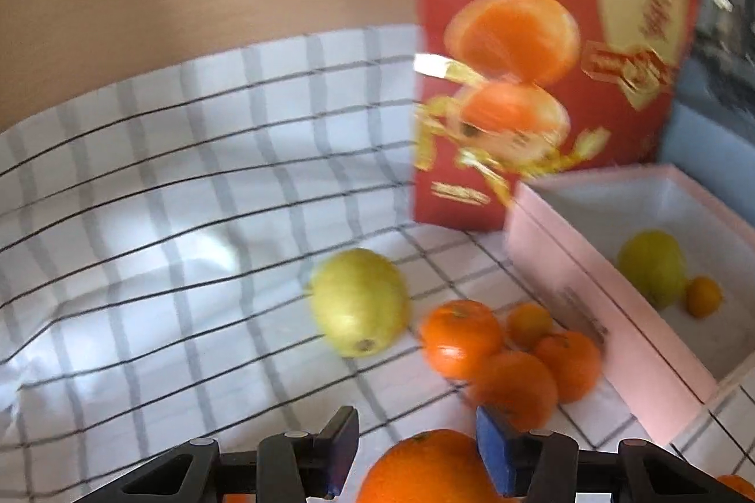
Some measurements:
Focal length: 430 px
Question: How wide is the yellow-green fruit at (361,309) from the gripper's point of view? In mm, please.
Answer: 54 millimeters

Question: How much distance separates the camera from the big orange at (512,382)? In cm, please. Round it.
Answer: 21 centimeters

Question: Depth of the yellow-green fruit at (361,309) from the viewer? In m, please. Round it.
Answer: 0.23 meters

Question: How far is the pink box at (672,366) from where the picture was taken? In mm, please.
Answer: 200 millimeters

